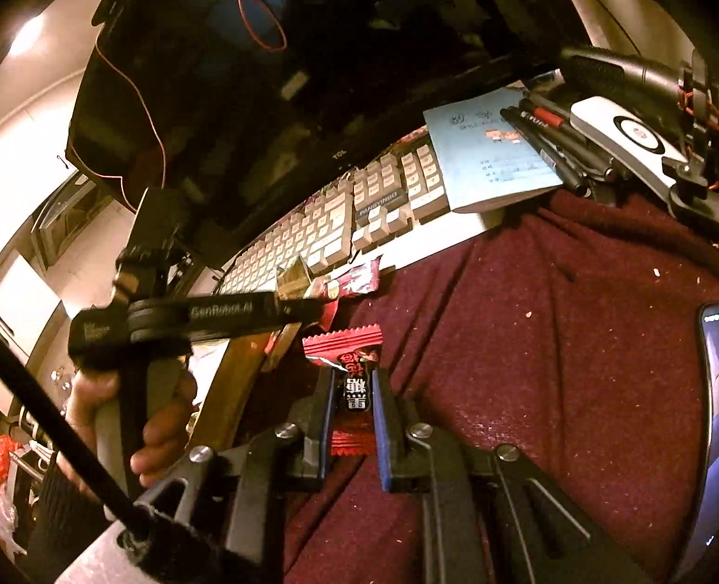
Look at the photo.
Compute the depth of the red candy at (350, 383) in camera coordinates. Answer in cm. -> 11.6 cm
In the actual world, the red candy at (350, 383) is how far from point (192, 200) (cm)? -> 41.6 cm
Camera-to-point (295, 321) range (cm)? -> 19.4 cm
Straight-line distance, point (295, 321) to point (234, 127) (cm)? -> 27.0 cm
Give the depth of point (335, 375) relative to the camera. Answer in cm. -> 10.9 cm
